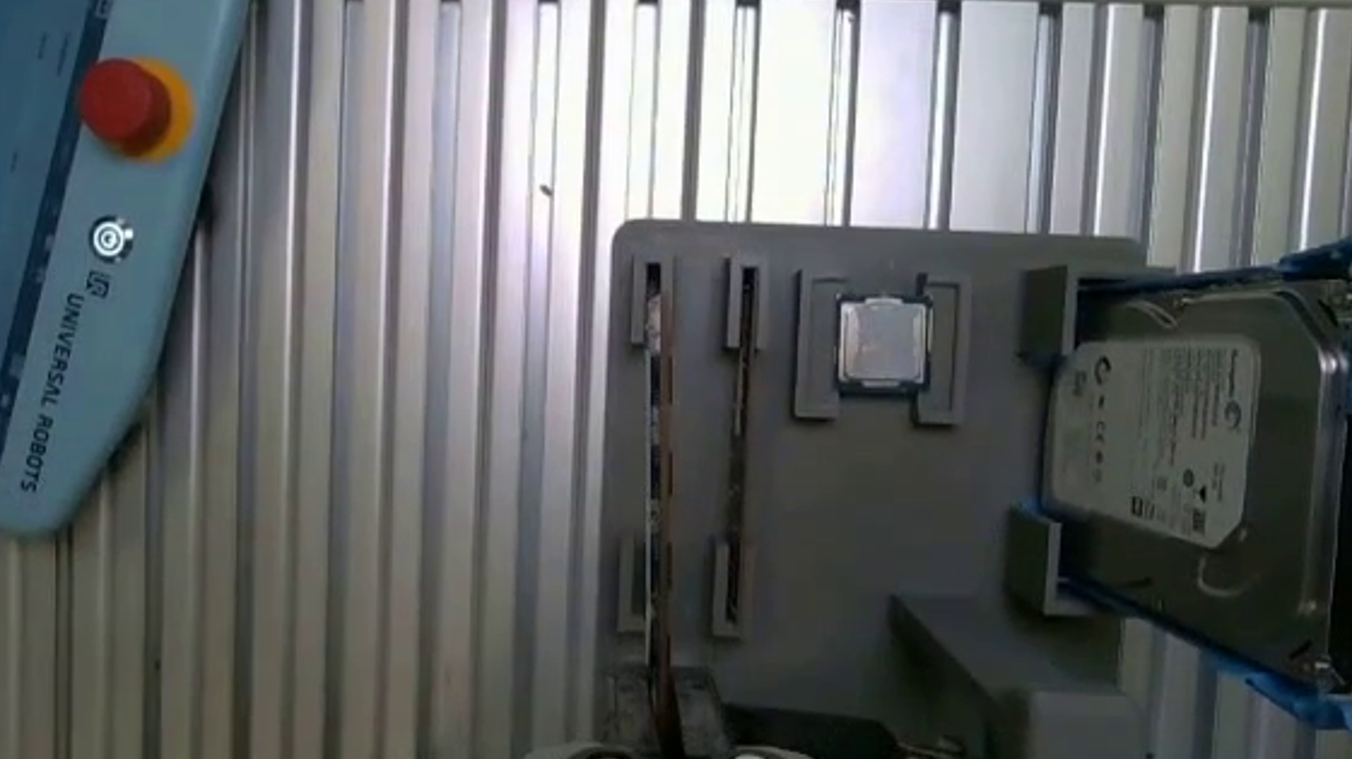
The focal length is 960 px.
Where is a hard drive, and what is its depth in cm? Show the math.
Pixel: (1198, 434)
Endpoints: (1200, 275), (1200, 637)
Span in pixels = 637 - 275 = 362 px
Actual span: about 10.5 cm
Depth = focal length * actual span / span in pixels = 960 * 10.5 / 362 = 27.8 cm
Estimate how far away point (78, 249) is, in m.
0.355
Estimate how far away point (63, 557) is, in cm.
40.5
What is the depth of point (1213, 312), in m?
0.267
